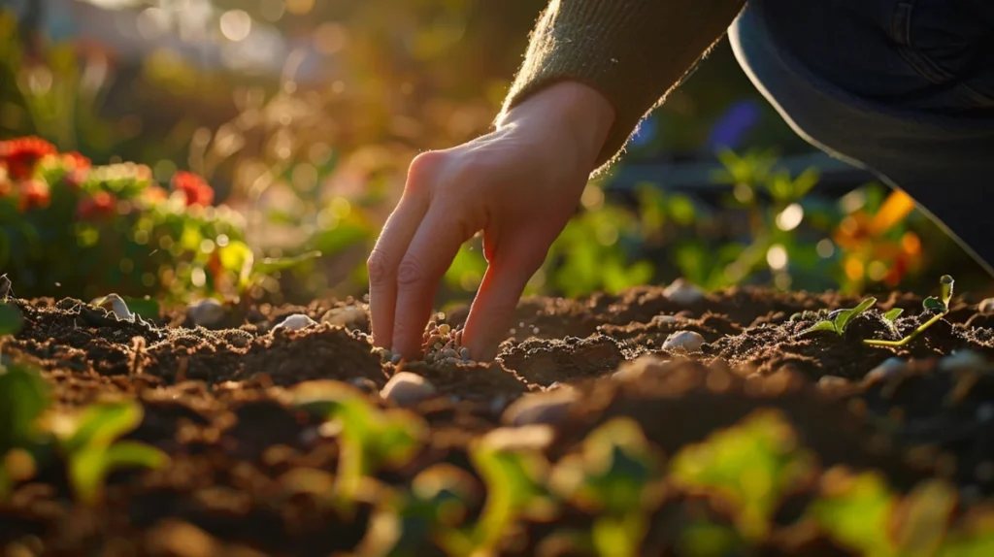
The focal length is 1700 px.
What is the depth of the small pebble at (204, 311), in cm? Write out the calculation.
Endpoints: (186, 312), (226, 312)
Actual span ≈ 2.4 cm
Span in pixels = 226 − 186 = 40 px
Depth = focal length × actual span / span in pixels = 1700 × 2.4 / 40 = 102.0 cm
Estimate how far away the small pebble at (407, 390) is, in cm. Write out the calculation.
Endpoints: (379, 392), (435, 392)
Actual span ≈ 2.5 cm
Span in pixels = 435 − 379 = 56 px
Depth = focal length × actual span / span in pixels = 1700 × 2.5 / 56 = 75.9 cm
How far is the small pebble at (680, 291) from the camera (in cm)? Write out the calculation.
Endpoints: (661, 292), (703, 292)
Actual span ≈ 2.7 cm
Span in pixels = 703 − 661 = 42 px
Depth = focal length × actual span / span in pixels = 1700 × 2.7 / 42 = 109.3 cm
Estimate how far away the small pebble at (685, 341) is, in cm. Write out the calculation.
Endpoints: (665, 340), (704, 342)
Actual span ≈ 2.1 cm
Span in pixels = √((704 − 665)² + (342 − 340)²) = 39 px
Depth = focal length × actual span / span in pixels = 1700 × 2.1 / 39 = 91.5 cm
